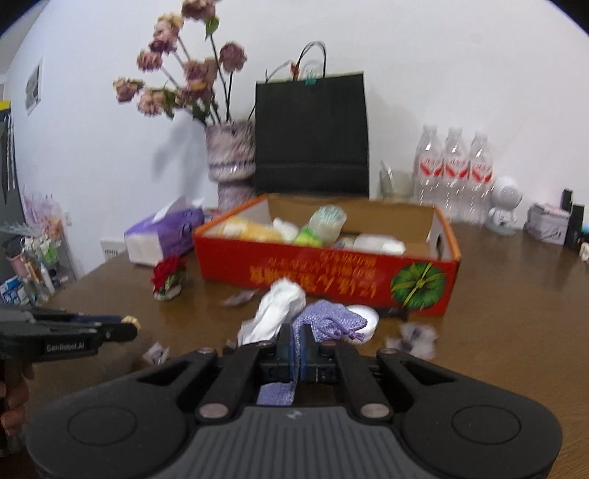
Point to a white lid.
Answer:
(368,317)

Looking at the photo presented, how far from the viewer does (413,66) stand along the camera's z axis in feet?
1.522

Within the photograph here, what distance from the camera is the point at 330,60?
20.49 inches

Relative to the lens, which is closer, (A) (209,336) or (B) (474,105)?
(A) (209,336)

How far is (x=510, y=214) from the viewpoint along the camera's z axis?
48.5 cm

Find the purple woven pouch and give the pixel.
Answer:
(331, 319)

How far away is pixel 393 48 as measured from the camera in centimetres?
45.7

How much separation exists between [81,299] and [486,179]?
0.817m

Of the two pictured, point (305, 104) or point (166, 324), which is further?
point (305, 104)

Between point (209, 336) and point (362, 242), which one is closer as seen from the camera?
point (209, 336)

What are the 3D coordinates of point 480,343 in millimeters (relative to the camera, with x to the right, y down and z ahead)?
(186, 78, 222)

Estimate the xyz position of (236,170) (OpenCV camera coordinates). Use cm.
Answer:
(-14.0, -22.4, 60.8)

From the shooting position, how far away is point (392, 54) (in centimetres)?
46.7

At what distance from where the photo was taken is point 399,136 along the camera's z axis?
21.96 inches

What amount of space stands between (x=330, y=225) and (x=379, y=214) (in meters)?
0.095

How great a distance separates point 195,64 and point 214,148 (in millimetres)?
215

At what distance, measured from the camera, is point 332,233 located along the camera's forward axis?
443 millimetres

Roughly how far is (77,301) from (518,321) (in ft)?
2.050

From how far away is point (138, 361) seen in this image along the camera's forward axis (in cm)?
23.1
